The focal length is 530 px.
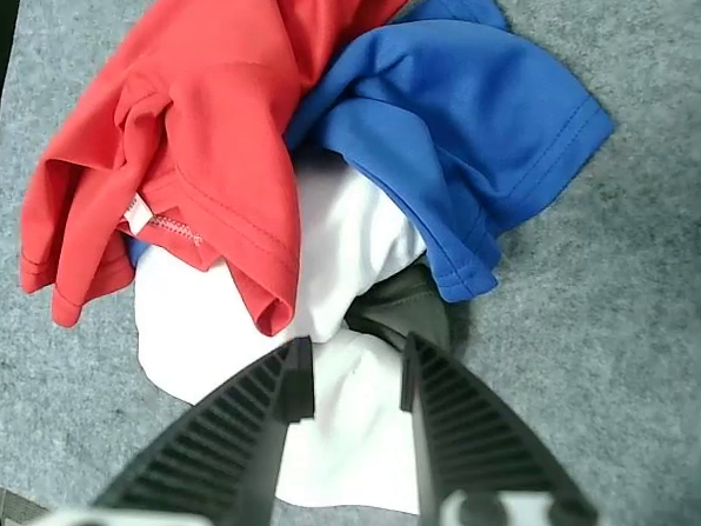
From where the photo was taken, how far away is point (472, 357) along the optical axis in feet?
0.859

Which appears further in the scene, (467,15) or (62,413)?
(62,413)

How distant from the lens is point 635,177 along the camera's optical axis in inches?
9.55

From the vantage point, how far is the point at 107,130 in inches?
9.99

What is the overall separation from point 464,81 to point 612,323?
12.7 cm

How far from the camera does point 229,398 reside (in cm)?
10.6

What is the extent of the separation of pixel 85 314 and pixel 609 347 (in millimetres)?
311

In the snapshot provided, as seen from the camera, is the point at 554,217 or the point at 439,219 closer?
the point at 439,219

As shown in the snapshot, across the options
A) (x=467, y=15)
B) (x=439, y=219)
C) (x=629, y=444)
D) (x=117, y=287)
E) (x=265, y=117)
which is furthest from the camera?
(x=117, y=287)

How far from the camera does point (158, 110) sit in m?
0.225

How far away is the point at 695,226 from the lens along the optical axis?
9.19 inches

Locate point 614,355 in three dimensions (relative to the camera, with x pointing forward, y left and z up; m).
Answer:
(0.240, -0.118, -0.041)

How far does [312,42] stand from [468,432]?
181 mm

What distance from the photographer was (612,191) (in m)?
0.245

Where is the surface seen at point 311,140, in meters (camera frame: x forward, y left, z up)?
(0.228, 0.017, 0.053)

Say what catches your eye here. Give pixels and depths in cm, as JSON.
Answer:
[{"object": "blue shirt", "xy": [462, 132], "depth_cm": 25.0}, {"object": "dark shirt", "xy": [408, 306], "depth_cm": 24.7}, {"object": "red shirt", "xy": [181, 132], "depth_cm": 20.5}, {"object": "white shirt", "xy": [334, 437], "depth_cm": 24.3}]

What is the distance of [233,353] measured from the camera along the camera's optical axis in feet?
0.784

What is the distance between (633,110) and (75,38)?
35.8cm
